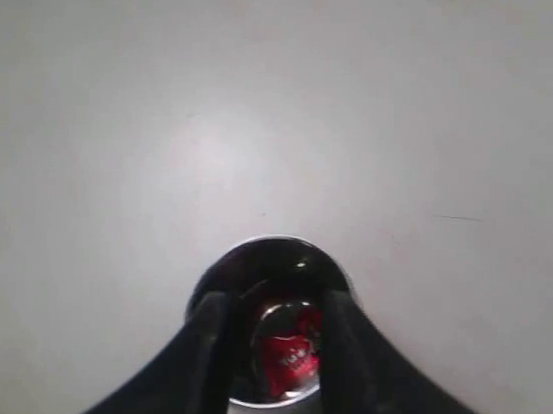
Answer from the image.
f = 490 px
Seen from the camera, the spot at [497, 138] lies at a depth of 29.2cm.
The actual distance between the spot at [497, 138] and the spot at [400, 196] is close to 6.8cm.
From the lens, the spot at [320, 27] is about 36.9cm away.
